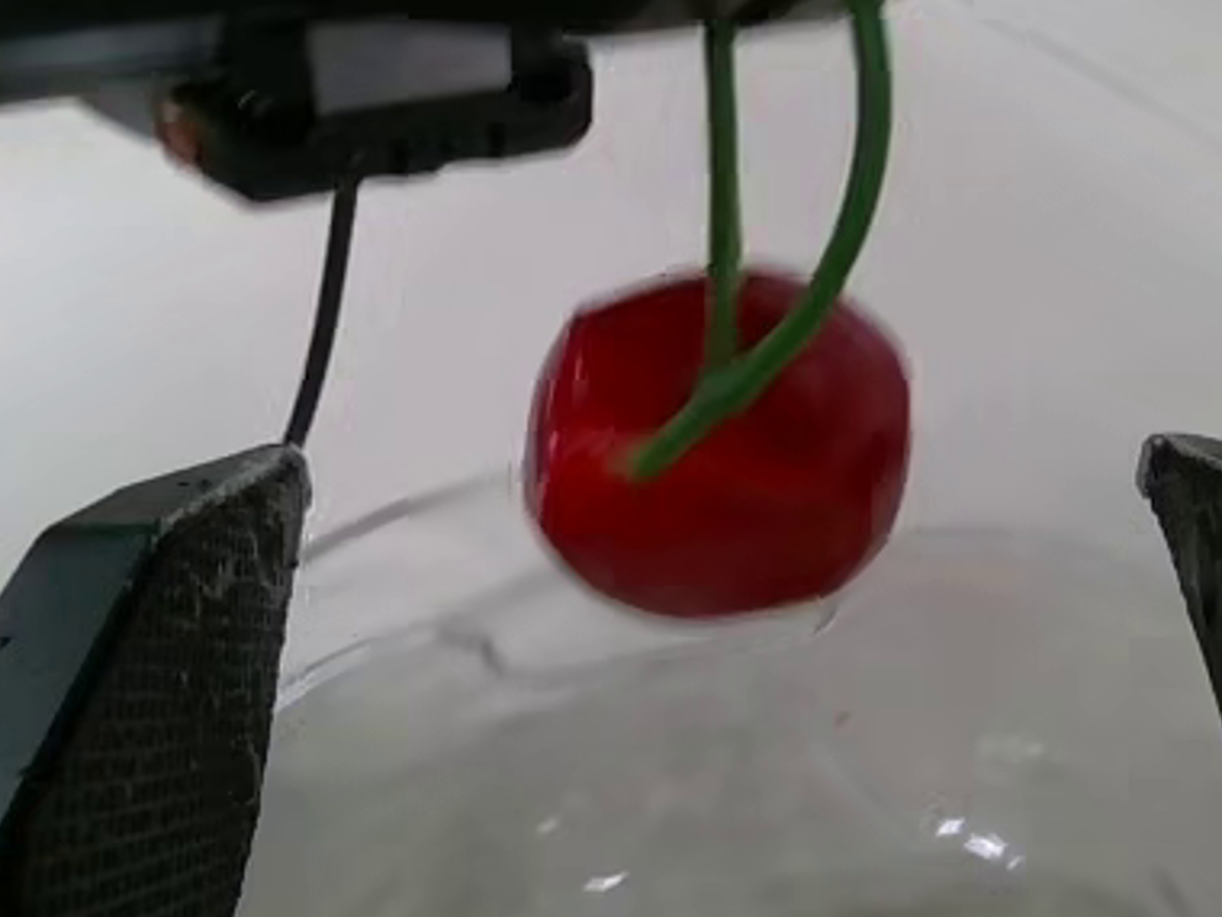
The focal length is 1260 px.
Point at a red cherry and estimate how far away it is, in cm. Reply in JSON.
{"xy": [783, 500], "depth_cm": 8.4}
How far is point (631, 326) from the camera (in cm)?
8.7
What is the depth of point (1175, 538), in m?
0.099
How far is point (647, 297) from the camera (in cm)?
8.9
